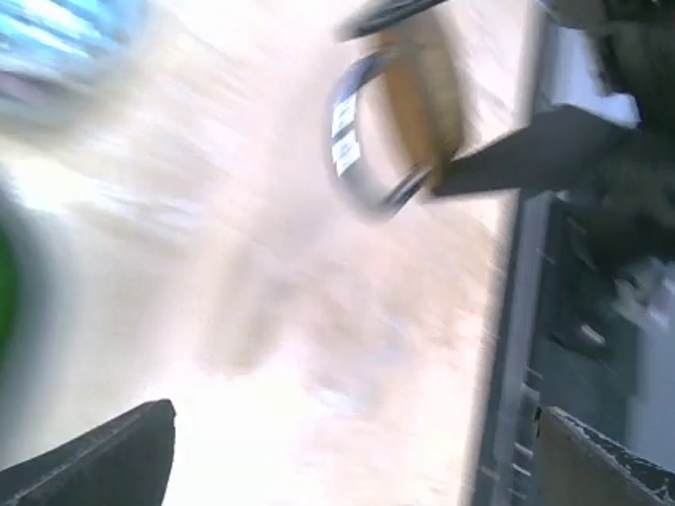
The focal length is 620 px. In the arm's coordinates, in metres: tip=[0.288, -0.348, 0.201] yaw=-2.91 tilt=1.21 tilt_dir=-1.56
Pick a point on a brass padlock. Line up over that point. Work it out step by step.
Brass padlock: at (411, 62)
Spot straight below the gripper: (169, 466)
Error right in the picture ≈ 0.043 m
Error up in the picture ≈ 0.148 m
Picture right, in the arm's axes = (cos(yaw), sin(yaw)) = (cos(-2.91), sin(-2.91)) = (-0.973, -0.230)
Picture up, in the arm's axes = (-sin(yaw), cos(yaw)) = (0.230, -0.973)
Move = error right × picture right + error up × picture up = 0.043 × (-0.973, -0.230) + 0.148 × (0.230, -0.973) = (-0.008, -0.154) m
Target = tip + move = (0.288, -0.348) + (-0.008, -0.154) = (0.280, -0.502) m
Length of the move = √((-0.008)² + (-0.154)²) = 0.154 m
Already lined up (within 0.02 m)? 0.154 ≥ 0.02, so no
